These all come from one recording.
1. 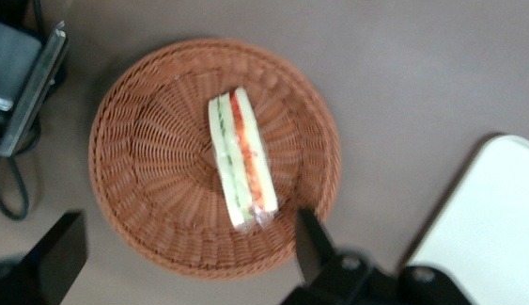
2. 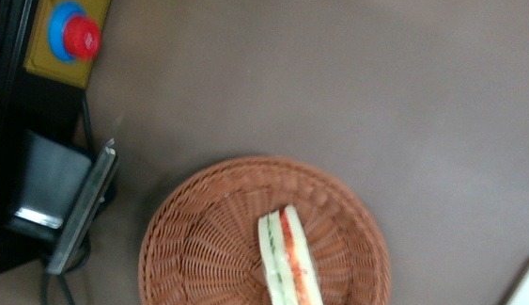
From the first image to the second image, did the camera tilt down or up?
up
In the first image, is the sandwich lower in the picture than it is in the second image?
no
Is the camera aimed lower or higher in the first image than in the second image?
lower
